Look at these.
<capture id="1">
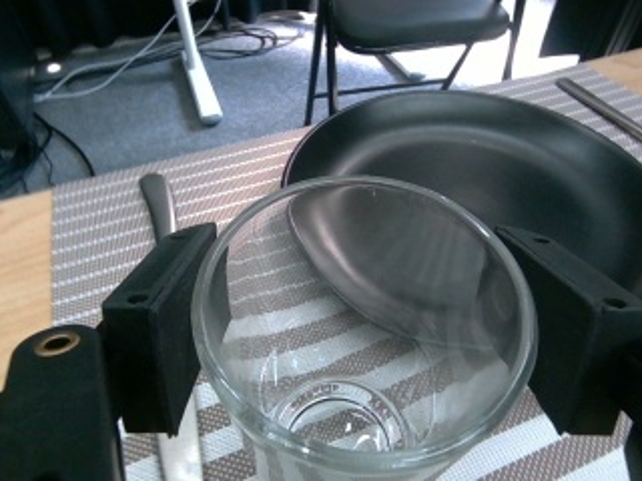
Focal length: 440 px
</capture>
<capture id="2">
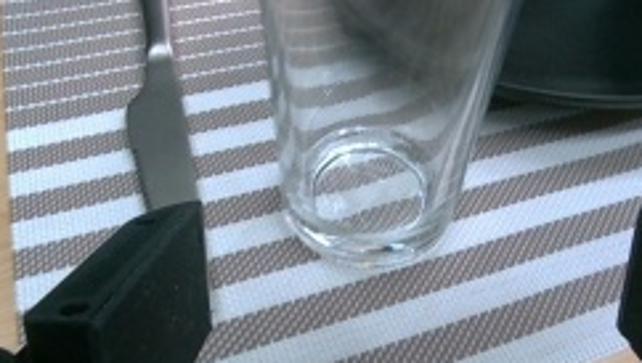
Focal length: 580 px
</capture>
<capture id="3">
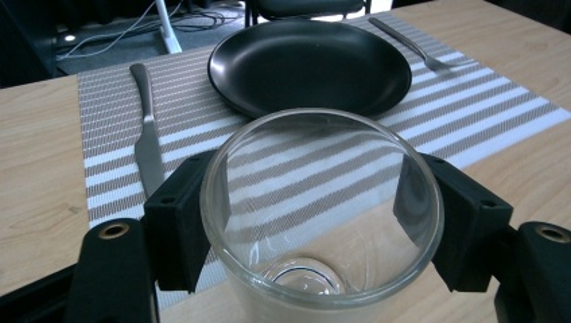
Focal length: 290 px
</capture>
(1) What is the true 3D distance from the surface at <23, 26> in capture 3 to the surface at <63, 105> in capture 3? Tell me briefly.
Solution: Estimated: 119.1 cm.
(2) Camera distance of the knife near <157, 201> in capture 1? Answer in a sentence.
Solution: That's 26.8 cm.
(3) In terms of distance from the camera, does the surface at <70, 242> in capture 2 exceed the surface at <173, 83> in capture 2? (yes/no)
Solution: No
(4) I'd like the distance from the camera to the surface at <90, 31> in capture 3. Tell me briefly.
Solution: Looks like 163.9 cm.
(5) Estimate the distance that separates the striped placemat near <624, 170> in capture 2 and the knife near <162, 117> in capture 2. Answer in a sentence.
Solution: I'd say 17.1 cm.
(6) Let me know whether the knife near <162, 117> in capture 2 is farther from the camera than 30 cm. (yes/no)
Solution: No
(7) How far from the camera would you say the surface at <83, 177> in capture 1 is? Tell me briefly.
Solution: Depth: 120.8 cm.
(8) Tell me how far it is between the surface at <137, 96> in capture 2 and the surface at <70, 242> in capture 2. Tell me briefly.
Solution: Just about 6.6 cm.
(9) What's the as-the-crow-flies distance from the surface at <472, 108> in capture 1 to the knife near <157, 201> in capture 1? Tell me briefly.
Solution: Somewhere around 21.8 cm.
